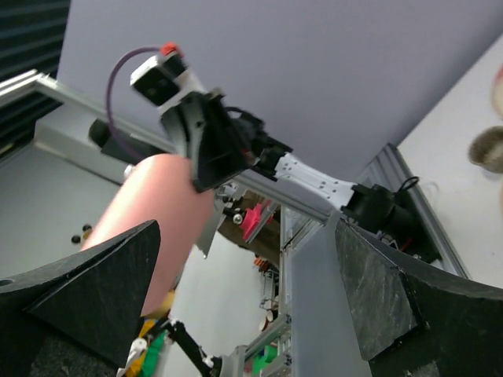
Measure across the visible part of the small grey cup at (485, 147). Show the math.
True size ≈ 7.1 cm
Edges: (485, 129), (485, 169)
Size in the image = 169 − 129 = 40 px
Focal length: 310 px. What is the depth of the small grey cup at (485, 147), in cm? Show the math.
Distance from the camera = focal length × true size ÷ size in the image = 310 × 7.1 ÷ 40 = 55.0 cm
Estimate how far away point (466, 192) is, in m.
0.553
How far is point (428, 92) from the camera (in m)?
0.765
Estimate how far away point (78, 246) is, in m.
2.697
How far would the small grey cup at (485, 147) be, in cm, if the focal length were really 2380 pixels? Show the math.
Distance from the camera = focal length × true size ÷ size in the image = 2380 × 7.1 ÷ 40 = 422.4 cm
